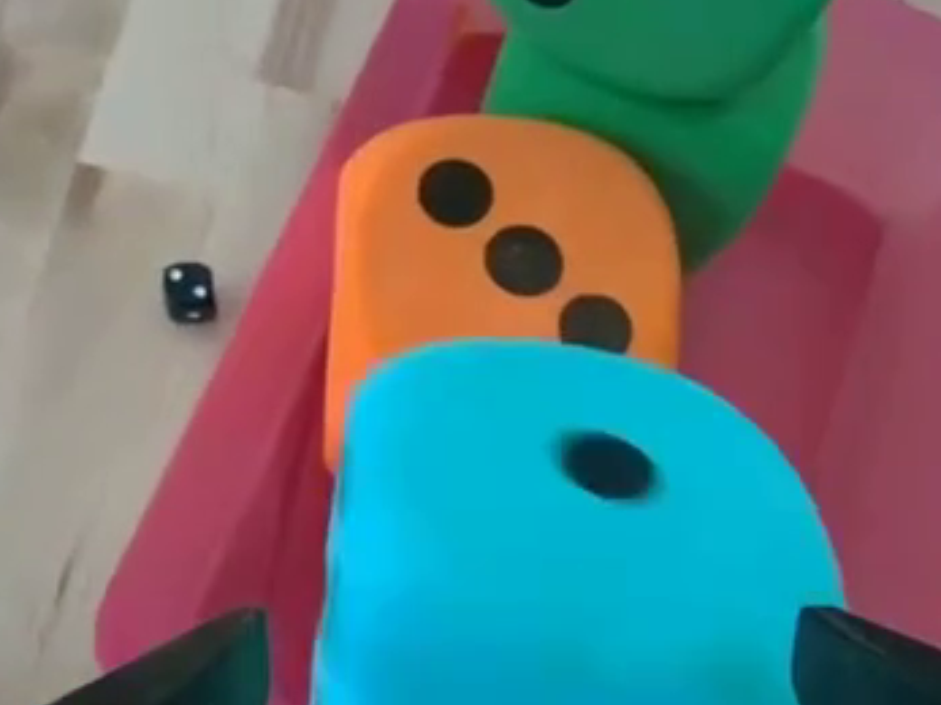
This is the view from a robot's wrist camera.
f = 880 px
If a point cloud filter discards everything nearer than a cutoff distance, which of the orange die at pixel x=503, y=218 or the teal die at pixel x=581, y=554 could survive while the other is cut?
the orange die
If the orange die at pixel x=503, y=218 were perfectly sharp in this shot, would any blur on the teal die at pixel x=581, y=554 come from it being in front of the focus or behind the focus?
in front of the focus
